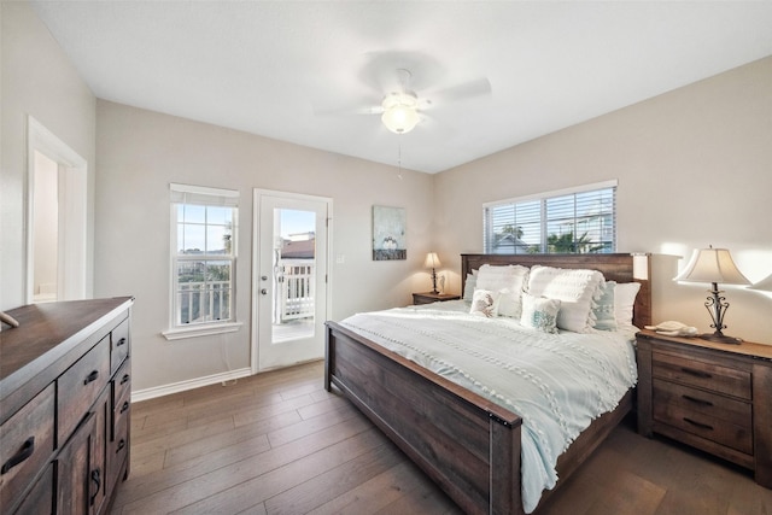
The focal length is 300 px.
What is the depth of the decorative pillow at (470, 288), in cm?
358.2
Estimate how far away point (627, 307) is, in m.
2.518
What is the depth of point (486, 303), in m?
2.879
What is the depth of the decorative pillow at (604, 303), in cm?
239.6
